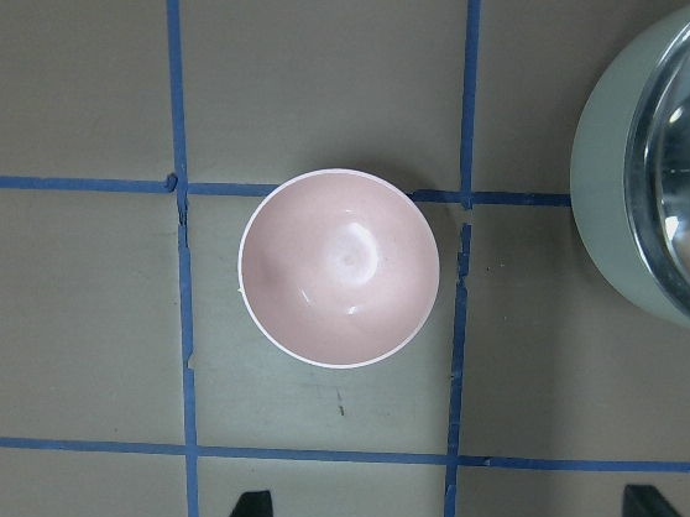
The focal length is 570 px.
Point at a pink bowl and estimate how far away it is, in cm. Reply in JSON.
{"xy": [339, 260], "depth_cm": 48.2}
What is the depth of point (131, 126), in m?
0.47
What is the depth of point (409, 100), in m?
0.46
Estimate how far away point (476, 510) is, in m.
0.54
